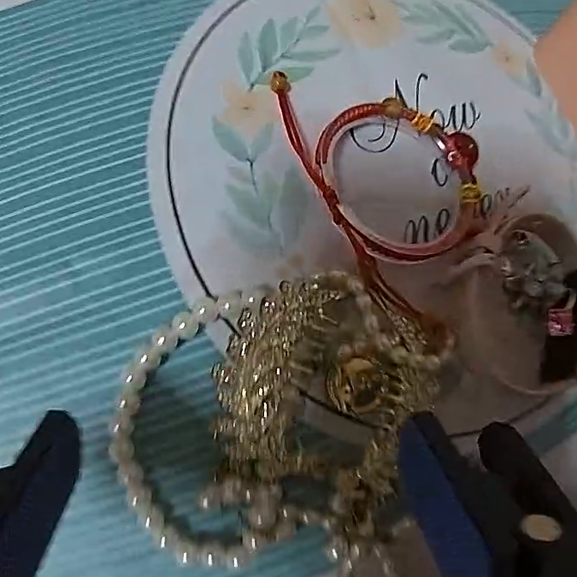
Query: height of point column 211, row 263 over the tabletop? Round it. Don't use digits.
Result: zero inches
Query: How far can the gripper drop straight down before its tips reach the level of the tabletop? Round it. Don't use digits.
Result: one inch
